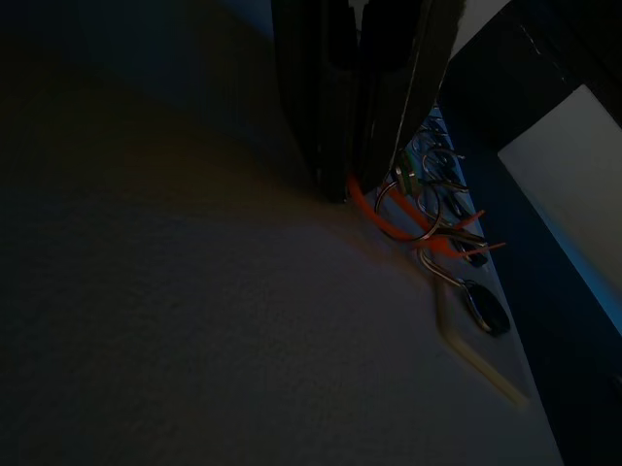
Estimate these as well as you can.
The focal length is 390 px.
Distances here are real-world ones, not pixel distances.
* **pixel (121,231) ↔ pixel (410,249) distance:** 8.2 cm
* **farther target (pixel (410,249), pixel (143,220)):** Pixel (410,249)
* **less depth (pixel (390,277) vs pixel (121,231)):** Pixel (121,231)
